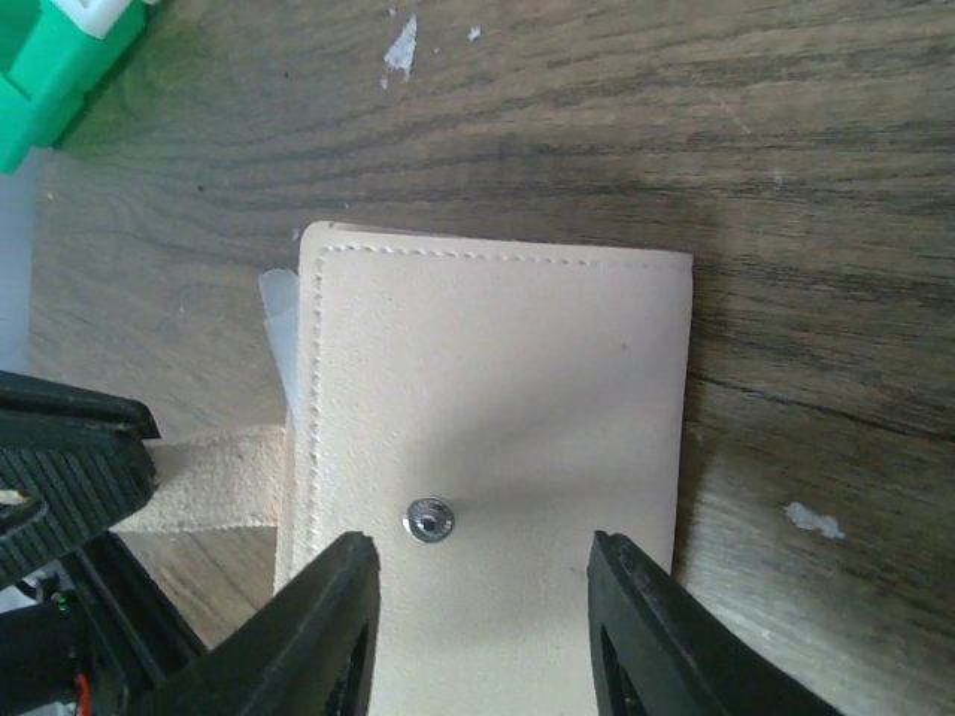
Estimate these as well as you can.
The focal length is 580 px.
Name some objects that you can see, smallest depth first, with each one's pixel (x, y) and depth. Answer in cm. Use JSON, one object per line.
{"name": "beige leather wallet", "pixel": [473, 409], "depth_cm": 10.8}
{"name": "green plastic object", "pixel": [48, 66], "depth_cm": 33.0}

